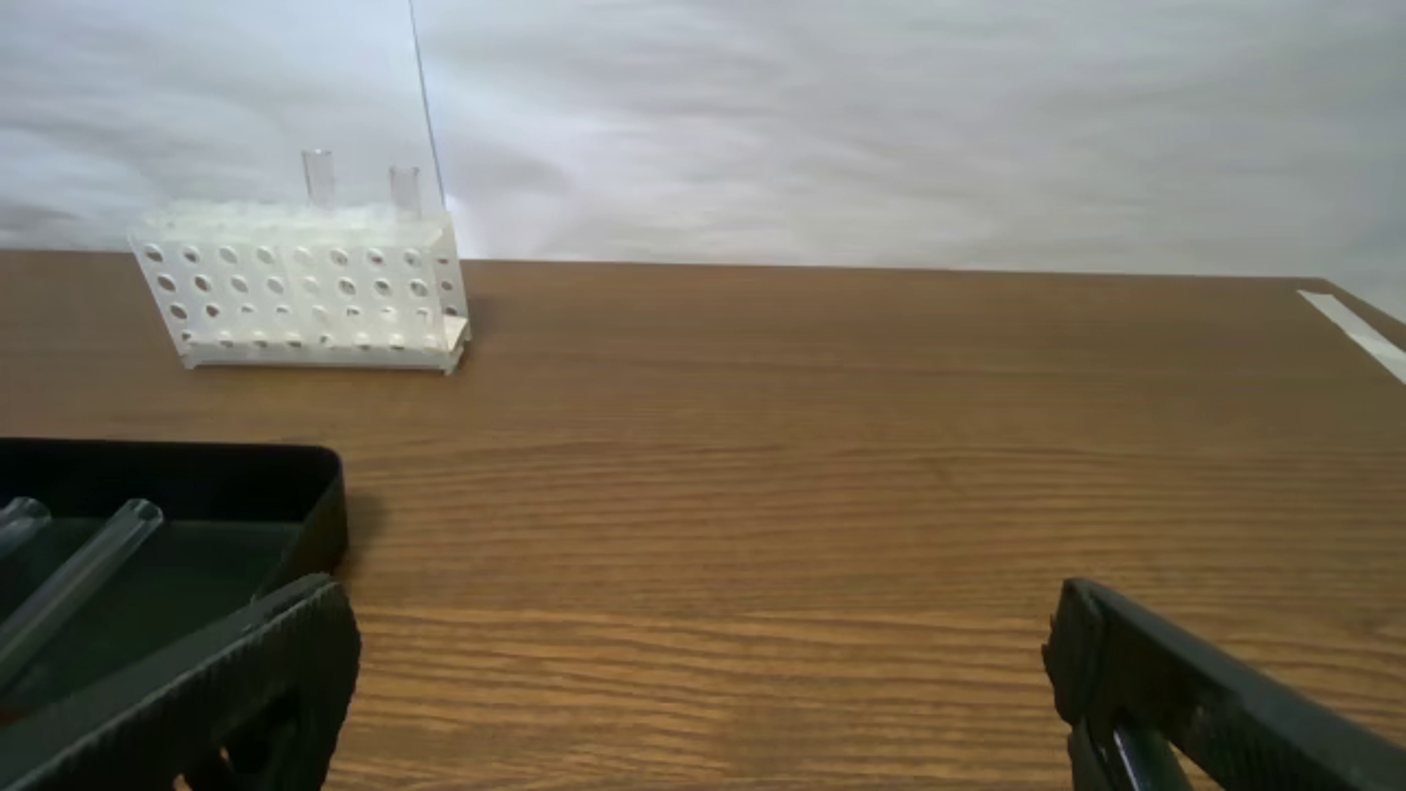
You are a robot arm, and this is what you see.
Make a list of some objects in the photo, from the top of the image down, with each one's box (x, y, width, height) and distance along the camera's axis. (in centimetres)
white test tube rack: [130, 152, 340, 222], 43.3 cm
clear test tube: [389, 167, 33, 53], 58.3 cm
black tray: [0, 439, 347, 288], 34.1 cm
clear test tube: [0, 497, 51, 63], 32.9 cm
clear test tube: [0, 499, 165, 191], 29.8 cm

